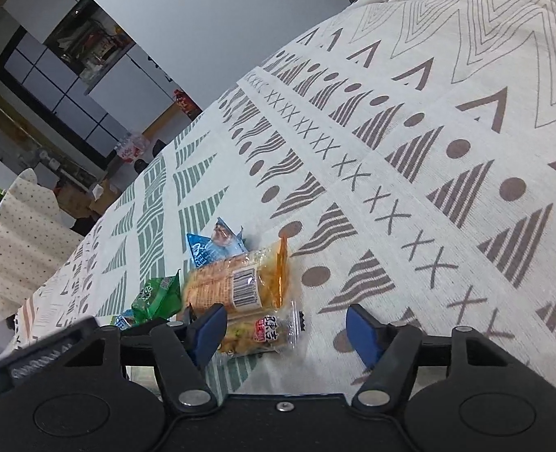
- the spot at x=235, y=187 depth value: 28 cm
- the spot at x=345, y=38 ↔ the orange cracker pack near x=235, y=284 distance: 31 cm
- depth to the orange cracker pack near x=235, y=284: 18 cm
